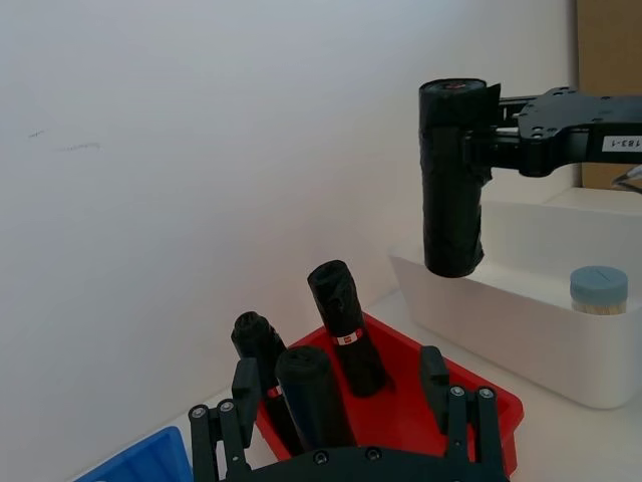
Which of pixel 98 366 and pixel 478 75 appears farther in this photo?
pixel 478 75

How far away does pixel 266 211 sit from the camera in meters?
0.528

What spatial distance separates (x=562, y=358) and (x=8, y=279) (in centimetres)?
54.8

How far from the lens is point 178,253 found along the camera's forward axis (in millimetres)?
483

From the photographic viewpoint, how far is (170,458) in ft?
1.289

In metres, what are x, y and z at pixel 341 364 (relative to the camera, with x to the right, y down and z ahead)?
(0.021, 0.141, 0.435)

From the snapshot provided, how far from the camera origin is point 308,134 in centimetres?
53.8

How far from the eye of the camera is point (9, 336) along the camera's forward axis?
0.413 metres

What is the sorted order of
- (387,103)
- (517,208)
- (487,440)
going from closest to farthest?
(487,440)
(517,208)
(387,103)

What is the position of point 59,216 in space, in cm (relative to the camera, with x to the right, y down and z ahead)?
(-28.1, -2.0, 41.8)

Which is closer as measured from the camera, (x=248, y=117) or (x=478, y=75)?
(x=248, y=117)

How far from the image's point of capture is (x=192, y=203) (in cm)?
48.1

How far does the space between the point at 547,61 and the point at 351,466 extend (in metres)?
0.851

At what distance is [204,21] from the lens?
17.80 inches

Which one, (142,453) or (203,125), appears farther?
(203,125)

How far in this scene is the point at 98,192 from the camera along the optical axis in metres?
0.431

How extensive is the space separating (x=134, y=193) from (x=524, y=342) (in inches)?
17.47

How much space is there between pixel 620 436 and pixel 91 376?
0.540m

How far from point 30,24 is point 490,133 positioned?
43.4 centimetres

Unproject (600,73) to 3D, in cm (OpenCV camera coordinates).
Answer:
(51.6, -30.0, 72.8)

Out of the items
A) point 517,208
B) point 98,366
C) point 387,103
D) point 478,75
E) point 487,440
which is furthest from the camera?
point 478,75

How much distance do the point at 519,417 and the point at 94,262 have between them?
444 mm

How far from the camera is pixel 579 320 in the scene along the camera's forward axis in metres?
0.320
